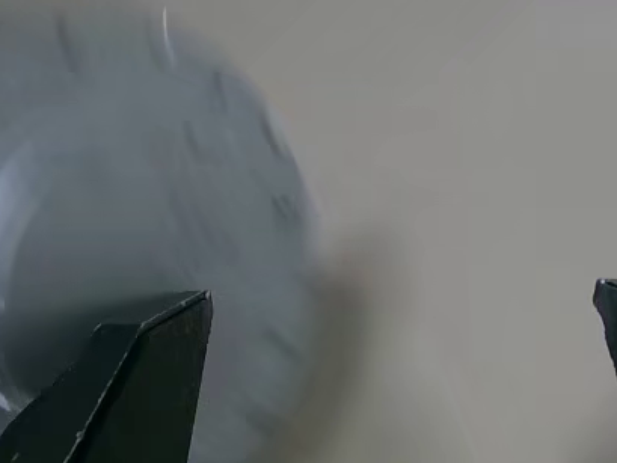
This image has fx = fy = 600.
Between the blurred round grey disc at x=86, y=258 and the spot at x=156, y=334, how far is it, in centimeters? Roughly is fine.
That's roughly 3 centimeters.

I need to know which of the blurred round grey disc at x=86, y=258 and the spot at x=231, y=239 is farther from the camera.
Probably the spot at x=231, y=239.

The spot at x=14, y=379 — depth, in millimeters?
Its depth is about 84 millimeters.

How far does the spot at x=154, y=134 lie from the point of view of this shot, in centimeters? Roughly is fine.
Approximately 11 centimeters.

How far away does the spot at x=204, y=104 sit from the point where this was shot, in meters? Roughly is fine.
It's about 0.12 meters away.

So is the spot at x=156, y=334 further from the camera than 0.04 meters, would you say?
Yes.

